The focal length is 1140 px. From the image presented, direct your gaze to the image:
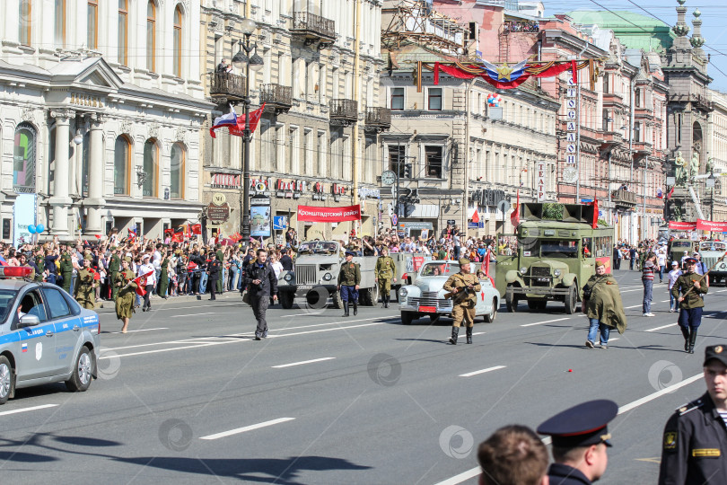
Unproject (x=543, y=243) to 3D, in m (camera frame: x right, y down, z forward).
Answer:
(5.16, 0.04, 32.81)

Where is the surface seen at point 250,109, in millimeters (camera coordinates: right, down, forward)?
(-5201, -6154, 52812)

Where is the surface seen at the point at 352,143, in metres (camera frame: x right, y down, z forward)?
(-0.62, -5.50, 63.44)

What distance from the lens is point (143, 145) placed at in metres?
44.3

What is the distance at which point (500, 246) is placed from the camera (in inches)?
1320

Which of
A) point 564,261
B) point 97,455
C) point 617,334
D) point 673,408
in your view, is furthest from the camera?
point 564,261

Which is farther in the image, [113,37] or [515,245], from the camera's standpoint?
[113,37]

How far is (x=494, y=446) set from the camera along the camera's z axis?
13.4 ft

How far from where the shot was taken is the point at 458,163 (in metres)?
75.9

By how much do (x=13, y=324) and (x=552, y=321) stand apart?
717 inches

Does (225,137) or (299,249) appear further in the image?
(225,137)

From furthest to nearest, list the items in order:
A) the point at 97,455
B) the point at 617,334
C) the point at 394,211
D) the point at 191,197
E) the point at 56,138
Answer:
the point at 394,211, the point at 191,197, the point at 56,138, the point at 617,334, the point at 97,455

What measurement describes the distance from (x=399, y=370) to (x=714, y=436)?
37.8 feet

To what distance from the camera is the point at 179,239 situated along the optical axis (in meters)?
41.1

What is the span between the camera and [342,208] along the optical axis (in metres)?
42.7

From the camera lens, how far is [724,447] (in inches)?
224

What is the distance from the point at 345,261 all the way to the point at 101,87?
1353 cm

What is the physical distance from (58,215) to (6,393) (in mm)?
25828

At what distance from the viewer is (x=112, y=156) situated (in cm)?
4200

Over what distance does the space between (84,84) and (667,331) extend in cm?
2189

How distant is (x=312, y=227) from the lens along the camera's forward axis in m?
58.6

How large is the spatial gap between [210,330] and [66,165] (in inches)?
654

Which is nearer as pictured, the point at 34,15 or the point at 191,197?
the point at 34,15
